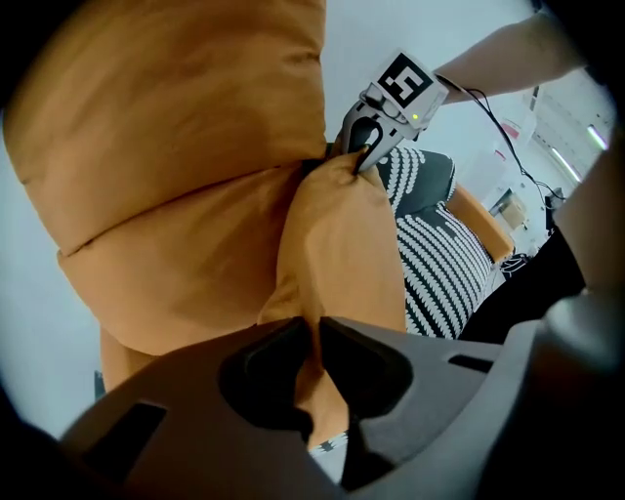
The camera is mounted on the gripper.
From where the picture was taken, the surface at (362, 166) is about 0.220m away.
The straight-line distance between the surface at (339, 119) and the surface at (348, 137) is 0.165m.
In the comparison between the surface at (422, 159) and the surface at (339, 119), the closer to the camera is the surface at (339, 119).
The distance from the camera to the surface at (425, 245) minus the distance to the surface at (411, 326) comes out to 0.182m.
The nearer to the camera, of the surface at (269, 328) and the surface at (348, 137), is the surface at (269, 328).
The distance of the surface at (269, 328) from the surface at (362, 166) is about 0.257m.
